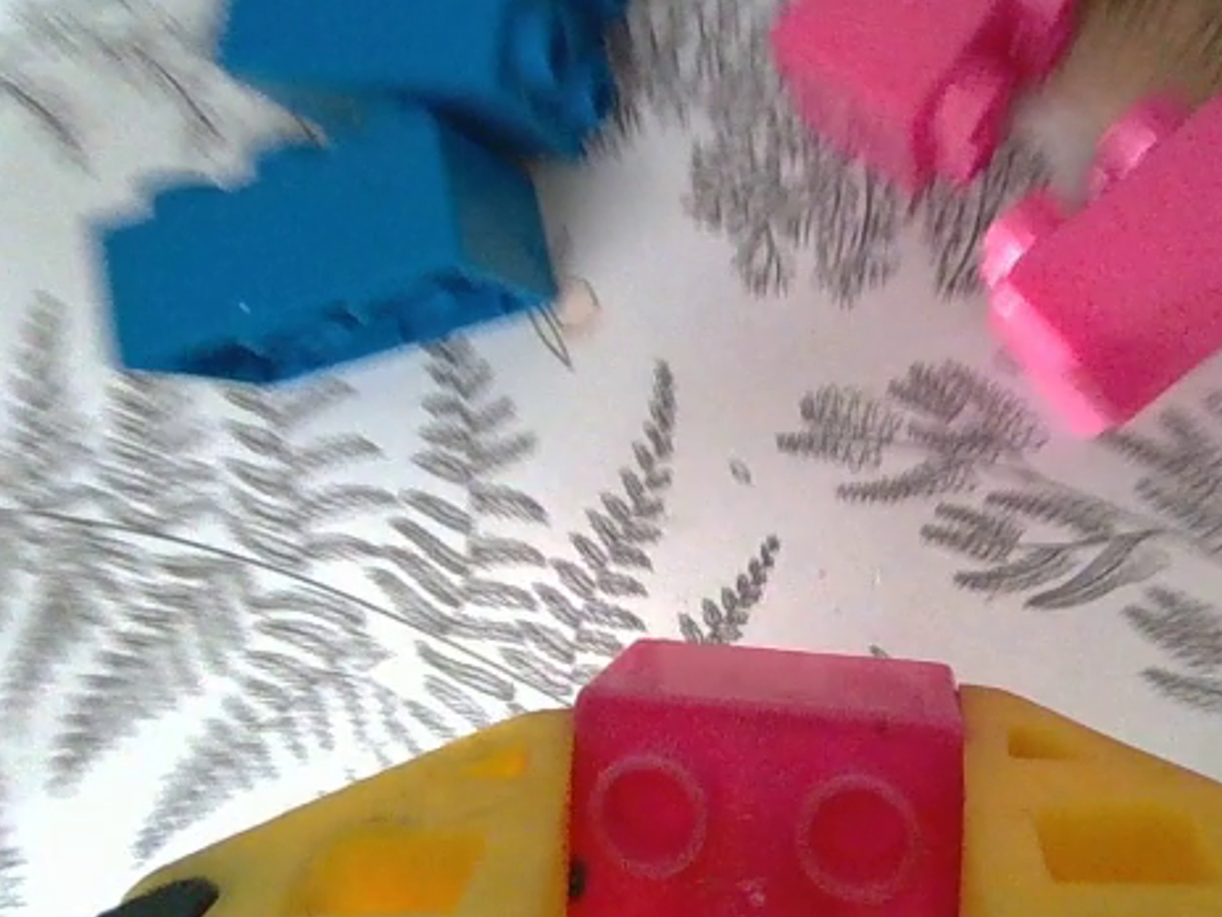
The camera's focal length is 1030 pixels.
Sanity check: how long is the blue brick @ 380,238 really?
54 millimeters.

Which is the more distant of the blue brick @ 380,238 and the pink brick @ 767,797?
The blue brick.

